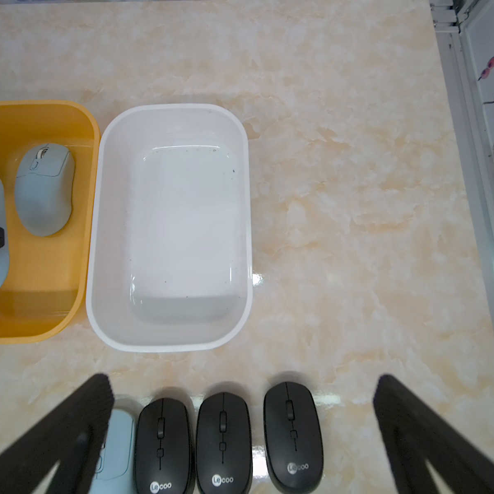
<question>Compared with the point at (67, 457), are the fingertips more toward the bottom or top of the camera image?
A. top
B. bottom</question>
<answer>A</answer>
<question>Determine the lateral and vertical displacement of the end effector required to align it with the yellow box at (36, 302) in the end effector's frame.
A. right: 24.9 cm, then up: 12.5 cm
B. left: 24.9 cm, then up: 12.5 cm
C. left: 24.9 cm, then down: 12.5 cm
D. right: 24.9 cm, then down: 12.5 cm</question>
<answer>C</answer>
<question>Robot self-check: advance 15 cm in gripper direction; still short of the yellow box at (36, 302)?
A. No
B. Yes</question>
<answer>B</answer>
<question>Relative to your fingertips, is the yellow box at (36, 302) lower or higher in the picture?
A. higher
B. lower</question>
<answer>A</answer>
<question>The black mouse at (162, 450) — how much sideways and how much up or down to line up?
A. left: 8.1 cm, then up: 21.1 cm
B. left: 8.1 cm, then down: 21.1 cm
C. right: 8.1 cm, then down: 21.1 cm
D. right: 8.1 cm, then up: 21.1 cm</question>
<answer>B</answer>
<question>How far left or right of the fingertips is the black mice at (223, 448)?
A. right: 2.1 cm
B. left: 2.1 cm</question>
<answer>B</answer>
